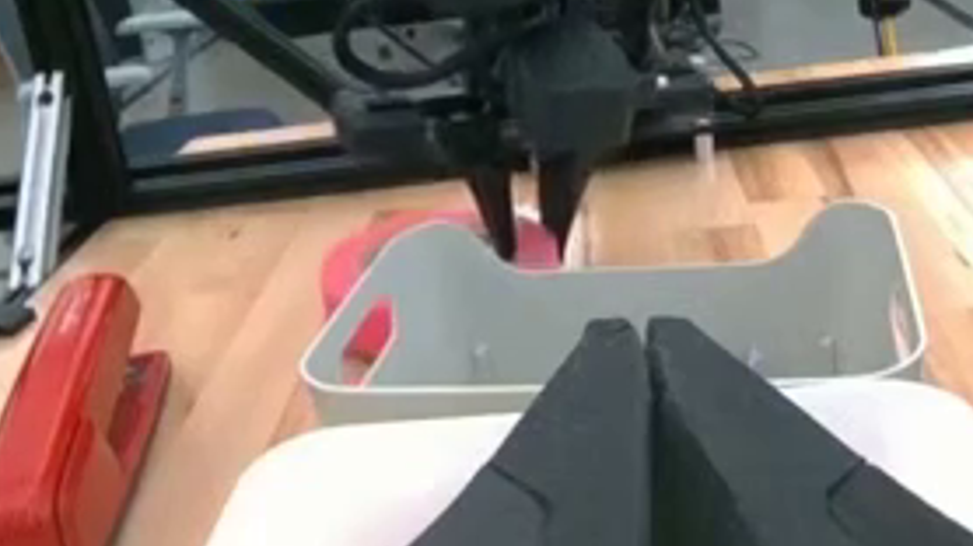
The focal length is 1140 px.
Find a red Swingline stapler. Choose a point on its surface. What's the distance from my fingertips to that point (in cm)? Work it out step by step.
Where the fingertips would meet: at (650, 368), depth ≈ 10.9 cm
Red Swingline stapler: at (61, 467), depth ≈ 40.3 cm
Forward = object depth - fingertip depth = 40.3 - 10.9 = 29.4 cm
Right of the fingertips ≈ -18.2 cm
Down from the fingertips ≈ 8.6 cm
Total distance = √(forward² + right² + down²) = √(29.4² + (-18.2)² + 8.6²) = 35.6 cm
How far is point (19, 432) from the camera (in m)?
0.415
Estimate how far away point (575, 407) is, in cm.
8.3
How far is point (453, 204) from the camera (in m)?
0.729
